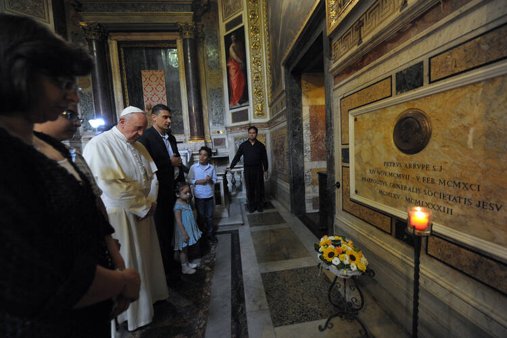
The longest side of the man in dark suit at x=165, y=181 is approximately six feet.
In camera coordinates, the boy's dark trousers at x=205, y=215 has a depth of eleven feet.
Of the flower arrangement at x=341, y=256 and the pope in white cassock at x=131, y=206, the one you would call bigger is the pope in white cassock.
For the pope in white cassock at x=131, y=206 versus the man in dark suit at x=165, y=181, closer to the camera is the pope in white cassock.
